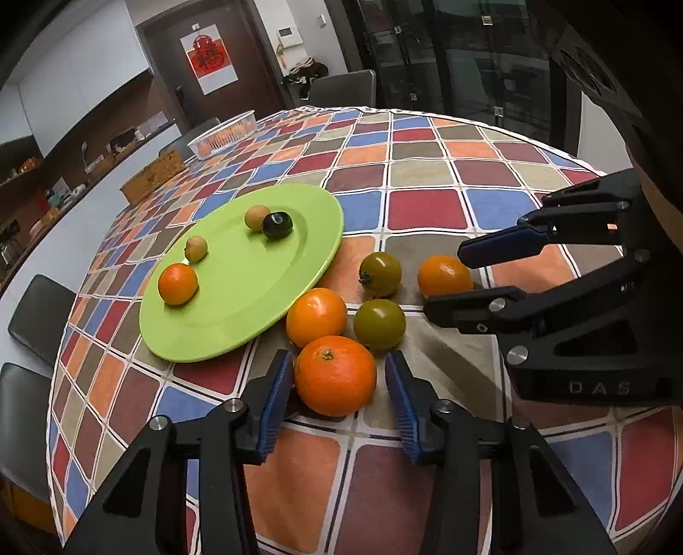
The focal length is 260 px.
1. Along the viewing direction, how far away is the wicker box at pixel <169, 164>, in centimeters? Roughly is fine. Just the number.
71
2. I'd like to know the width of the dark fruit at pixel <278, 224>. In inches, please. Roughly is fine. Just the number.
1
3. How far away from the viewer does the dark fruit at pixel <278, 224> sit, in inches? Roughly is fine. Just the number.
9
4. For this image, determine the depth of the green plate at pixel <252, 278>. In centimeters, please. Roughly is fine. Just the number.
21
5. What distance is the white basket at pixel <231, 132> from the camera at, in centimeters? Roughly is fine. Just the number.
68
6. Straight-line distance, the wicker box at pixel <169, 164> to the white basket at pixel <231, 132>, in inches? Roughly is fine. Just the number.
10
